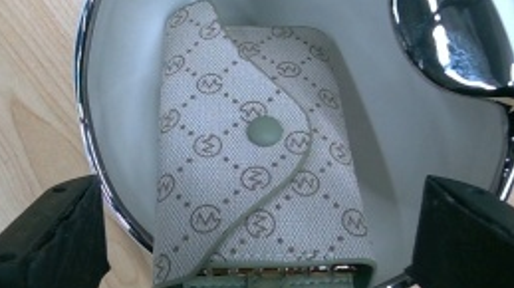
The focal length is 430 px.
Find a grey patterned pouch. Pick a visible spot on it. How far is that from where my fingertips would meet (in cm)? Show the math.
Where the fingertips would meet: at (257, 197), depth ≈ 11.2 cm
Grey patterned pouch: at (262, 243), depth ≈ 11.8 cm
Ahead = object depth - fingertip depth = 11.8 - 11.2 = 0.6 cm
Right of the fingertips ≈ 0.2 cm
Down from the fingertips ≈ 1.3 cm
Distance = √(ahead² + right² + down²) = √(0.6² + 0.2² + 1.3²) = 1.4 cm
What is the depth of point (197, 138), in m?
0.131
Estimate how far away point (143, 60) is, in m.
0.156
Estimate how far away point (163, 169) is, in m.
0.129
